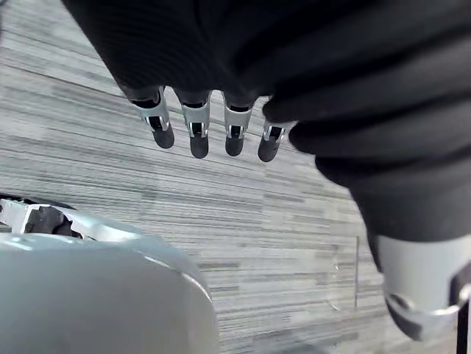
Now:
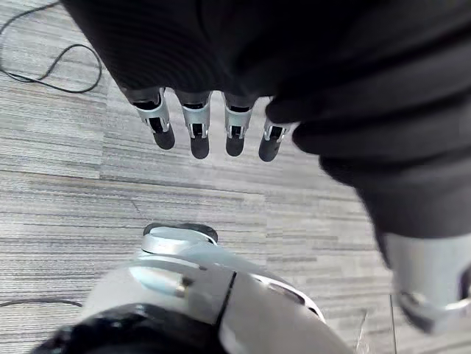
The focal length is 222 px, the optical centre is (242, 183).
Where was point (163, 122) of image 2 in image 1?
on the gripper
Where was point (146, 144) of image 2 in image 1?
hidden
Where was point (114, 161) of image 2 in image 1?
hidden
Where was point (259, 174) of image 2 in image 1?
hidden
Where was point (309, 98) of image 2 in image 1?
on the gripper
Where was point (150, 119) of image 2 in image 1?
on the gripper
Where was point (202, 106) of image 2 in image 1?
on the gripper
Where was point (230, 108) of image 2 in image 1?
on the gripper
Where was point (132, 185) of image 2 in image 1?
hidden
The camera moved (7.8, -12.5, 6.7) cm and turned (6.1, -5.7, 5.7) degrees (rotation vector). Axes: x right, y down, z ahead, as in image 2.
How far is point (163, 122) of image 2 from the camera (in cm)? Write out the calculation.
Same point in image 1: it moves with the camera, so can't triangulate
Estimated depth ~ 14.1 cm
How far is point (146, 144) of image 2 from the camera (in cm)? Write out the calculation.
Same point in image 1: hidden, so can't triangulate
Estimated depth ~ 59.8 cm
